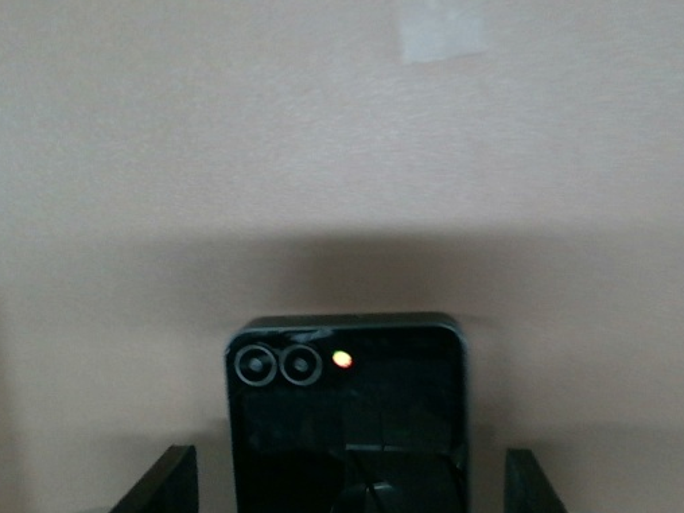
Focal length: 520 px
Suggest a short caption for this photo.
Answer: Black phone between gripper fingers
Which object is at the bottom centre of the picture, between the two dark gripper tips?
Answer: A black phone
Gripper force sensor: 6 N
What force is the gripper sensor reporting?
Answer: The gripper force sensor reports 6 N.
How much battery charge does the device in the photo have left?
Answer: I can't tell its battery level from the photo.
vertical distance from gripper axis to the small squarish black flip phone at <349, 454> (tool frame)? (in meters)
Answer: up 0.010
